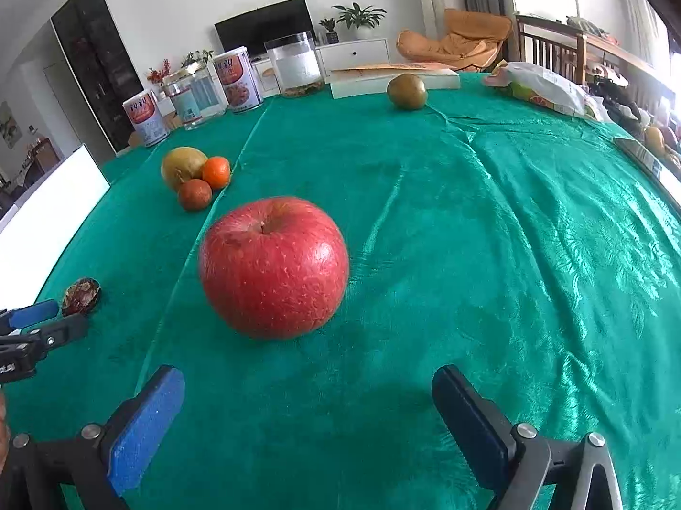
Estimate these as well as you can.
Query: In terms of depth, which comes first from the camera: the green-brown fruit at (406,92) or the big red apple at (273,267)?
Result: big red apple
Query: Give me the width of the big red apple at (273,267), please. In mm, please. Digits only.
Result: 63
